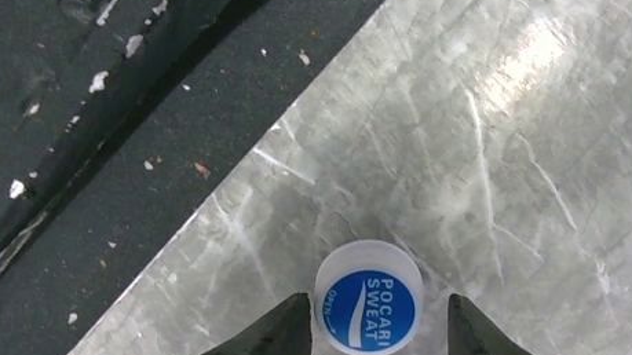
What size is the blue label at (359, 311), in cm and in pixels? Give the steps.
Real size ≈ 2.3 cm
Opposite edges: (322, 311), (415, 311)
Apparent size = 415 − 322 = 93 px
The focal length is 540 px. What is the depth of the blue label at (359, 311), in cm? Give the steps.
Distance = focal length × real size / apparent size = 540 × 2.3 / 93 = 13.4 cm
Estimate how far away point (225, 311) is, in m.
0.159
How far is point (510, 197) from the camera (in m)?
0.149
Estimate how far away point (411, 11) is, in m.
0.132
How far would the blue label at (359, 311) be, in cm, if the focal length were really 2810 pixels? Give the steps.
Distance = focal length × real size / apparent size = 2810 × 2.3 / 93 = 69.5 cm
